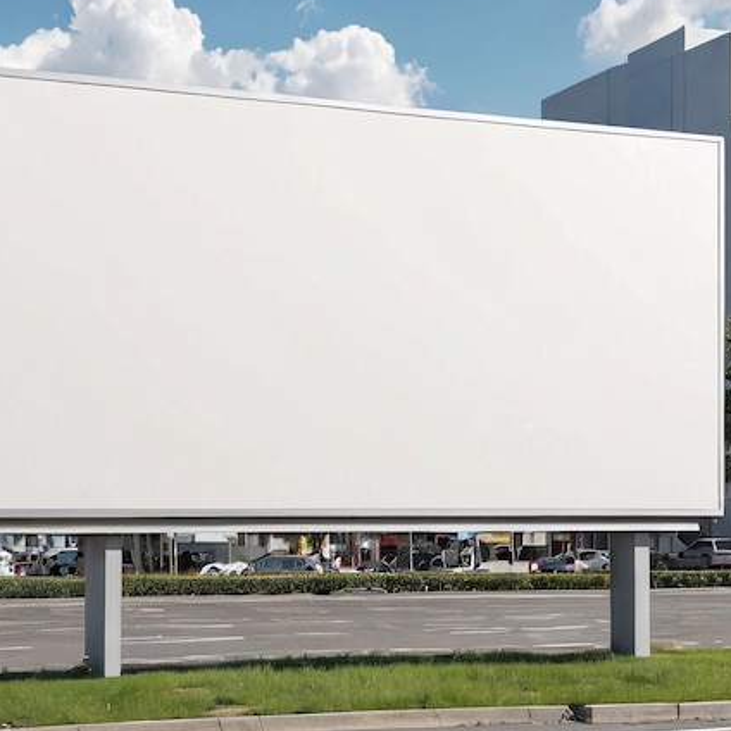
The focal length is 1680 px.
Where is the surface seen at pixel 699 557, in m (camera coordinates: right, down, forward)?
(13.78, 7.94, 69.86)

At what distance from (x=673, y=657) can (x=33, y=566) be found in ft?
180

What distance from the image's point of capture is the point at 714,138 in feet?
69.7

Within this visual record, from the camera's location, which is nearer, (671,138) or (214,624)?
(671,138)

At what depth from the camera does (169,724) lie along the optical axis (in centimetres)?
1466

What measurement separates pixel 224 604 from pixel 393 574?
892cm

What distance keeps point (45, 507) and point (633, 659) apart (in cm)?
709

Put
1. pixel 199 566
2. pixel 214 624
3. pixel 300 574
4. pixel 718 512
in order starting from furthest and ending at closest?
pixel 199 566 > pixel 300 574 > pixel 214 624 > pixel 718 512

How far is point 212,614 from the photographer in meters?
36.3

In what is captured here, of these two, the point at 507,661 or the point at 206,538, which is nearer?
the point at 507,661

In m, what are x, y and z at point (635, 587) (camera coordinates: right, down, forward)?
(3.33, 2.73, 20.85)

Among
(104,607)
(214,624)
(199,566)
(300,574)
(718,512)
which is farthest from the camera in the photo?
(199,566)

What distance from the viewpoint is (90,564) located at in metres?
18.6

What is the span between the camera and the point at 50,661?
909 inches

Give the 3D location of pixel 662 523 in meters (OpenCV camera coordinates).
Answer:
(3.65, 1.94, 20.73)

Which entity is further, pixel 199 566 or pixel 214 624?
pixel 199 566

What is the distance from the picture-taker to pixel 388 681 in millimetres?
17058

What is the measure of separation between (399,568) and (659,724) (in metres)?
57.7

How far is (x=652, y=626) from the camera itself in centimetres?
3161

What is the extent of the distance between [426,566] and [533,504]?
54705 millimetres

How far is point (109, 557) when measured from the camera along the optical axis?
18.4 meters

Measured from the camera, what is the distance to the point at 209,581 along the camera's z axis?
4583cm

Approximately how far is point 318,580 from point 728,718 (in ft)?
108
